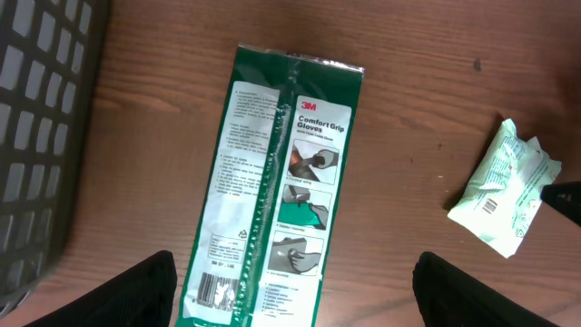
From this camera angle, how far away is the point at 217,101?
1.008 ft

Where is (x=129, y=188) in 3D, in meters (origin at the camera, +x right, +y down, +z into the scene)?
(-0.163, 0.024, 0.292)

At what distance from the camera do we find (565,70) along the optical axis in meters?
0.352

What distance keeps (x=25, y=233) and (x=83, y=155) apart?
0.289ft

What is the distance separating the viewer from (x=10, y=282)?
0.723 feet

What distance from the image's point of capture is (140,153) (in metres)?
0.296

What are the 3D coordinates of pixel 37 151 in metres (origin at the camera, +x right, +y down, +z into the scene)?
(-0.200, -0.010, 0.228)

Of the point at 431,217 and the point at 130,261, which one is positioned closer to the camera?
the point at 130,261

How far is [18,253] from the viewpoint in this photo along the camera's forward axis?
0.733ft

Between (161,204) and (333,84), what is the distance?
216mm

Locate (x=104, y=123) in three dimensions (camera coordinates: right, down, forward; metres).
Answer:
(-0.190, -0.041, 0.295)

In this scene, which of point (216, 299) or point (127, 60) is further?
point (127, 60)

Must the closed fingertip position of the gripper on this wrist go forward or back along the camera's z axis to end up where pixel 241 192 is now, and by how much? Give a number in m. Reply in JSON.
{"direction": "forward", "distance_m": 0.194}

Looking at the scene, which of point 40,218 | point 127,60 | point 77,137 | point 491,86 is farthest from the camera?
point 491,86

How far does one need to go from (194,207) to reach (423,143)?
255 mm

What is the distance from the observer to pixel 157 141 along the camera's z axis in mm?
298

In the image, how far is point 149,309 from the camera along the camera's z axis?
85 mm

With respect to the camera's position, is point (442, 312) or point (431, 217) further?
point (431, 217)

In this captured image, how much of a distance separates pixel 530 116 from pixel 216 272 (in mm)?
391

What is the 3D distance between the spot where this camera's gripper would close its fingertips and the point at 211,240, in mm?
206

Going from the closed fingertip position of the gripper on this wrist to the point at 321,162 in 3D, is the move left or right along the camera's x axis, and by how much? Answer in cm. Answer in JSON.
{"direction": "right", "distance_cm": 3.0}

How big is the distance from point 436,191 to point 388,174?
58 mm

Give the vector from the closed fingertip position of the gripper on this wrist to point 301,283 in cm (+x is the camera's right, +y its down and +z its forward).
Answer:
(1.0, 8.4, 19.4)

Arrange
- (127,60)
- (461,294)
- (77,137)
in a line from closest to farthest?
(461,294) < (77,137) < (127,60)

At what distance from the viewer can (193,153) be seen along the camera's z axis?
30.1 centimetres

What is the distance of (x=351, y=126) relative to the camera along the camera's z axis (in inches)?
12.32

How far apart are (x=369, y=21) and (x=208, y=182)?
25.1 centimetres
